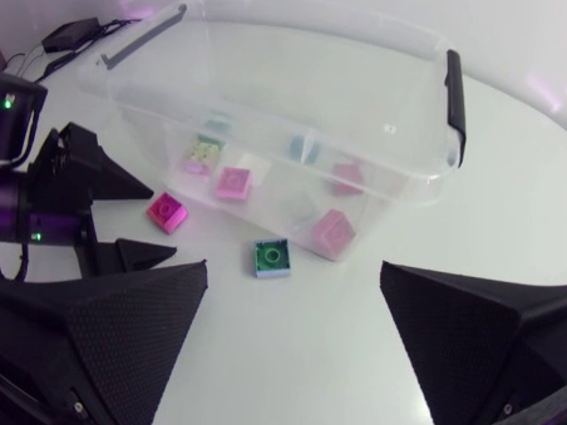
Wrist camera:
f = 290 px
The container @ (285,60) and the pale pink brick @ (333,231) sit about 189 millimetres from each other.
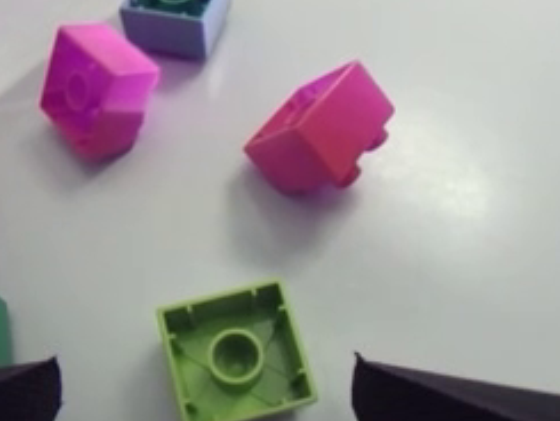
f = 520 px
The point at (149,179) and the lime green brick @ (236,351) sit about 67 millimetres from each other.
